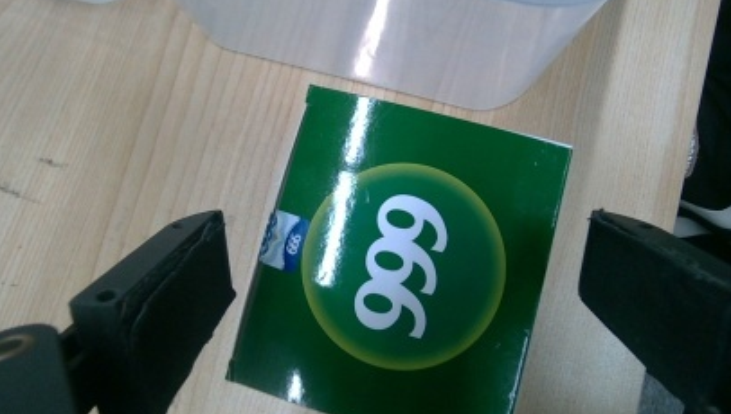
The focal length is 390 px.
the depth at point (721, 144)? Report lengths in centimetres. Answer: 25.0 cm
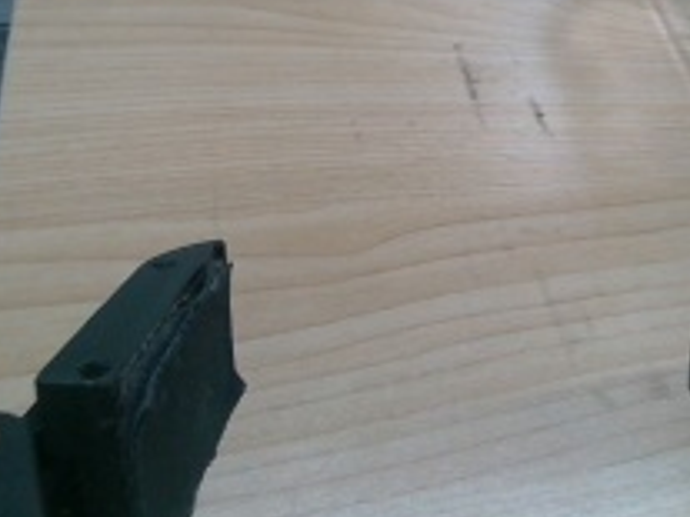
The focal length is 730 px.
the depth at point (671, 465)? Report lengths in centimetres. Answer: 16.9 cm
